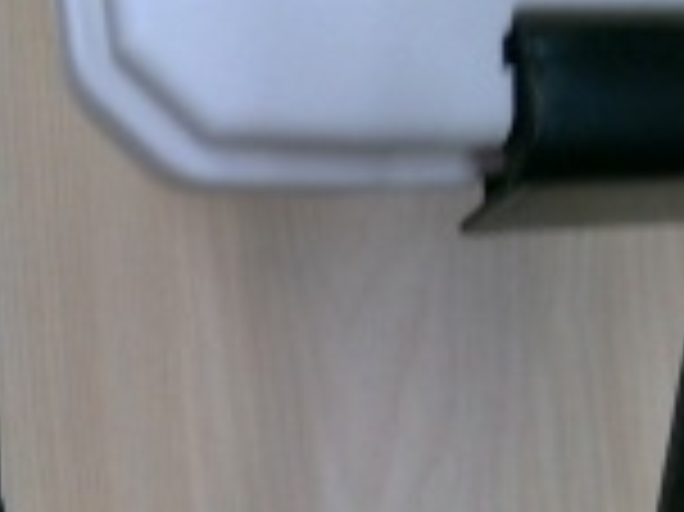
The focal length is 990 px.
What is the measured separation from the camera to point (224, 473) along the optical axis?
0.273 meters

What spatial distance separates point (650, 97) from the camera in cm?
13.5

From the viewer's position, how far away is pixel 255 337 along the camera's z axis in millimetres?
273

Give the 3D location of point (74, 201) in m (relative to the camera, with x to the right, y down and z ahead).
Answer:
(-0.071, -0.014, 0.256)

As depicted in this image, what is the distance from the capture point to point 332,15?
0.123 m

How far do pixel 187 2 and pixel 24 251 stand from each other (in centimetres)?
15.2

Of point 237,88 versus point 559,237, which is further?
point 559,237

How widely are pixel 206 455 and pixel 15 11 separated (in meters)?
0.129

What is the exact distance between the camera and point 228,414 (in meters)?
0.272

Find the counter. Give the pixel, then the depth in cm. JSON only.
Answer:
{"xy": [342, 450], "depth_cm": 28.3}

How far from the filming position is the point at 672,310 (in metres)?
0.312

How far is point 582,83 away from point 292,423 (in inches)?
6.60

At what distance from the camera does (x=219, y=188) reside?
135mm

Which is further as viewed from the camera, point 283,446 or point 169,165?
point 283,446

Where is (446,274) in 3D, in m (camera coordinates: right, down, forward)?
(0.029, 0.006, 0.289)

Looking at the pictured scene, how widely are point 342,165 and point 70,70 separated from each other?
38 mm

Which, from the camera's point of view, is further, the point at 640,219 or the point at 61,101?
the point at 61,101

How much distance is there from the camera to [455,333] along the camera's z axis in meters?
0.291
